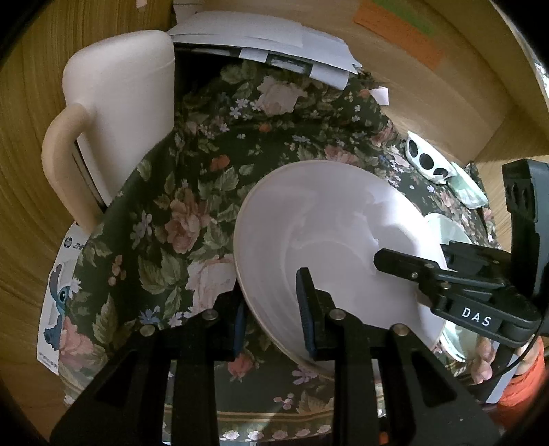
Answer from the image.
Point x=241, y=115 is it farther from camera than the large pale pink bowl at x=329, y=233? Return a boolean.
true
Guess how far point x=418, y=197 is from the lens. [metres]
0.283 m
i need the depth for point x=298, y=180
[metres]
0.148 m
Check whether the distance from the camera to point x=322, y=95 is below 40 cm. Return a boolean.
true
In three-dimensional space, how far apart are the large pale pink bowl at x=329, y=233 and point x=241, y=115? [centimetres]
18.1 cm
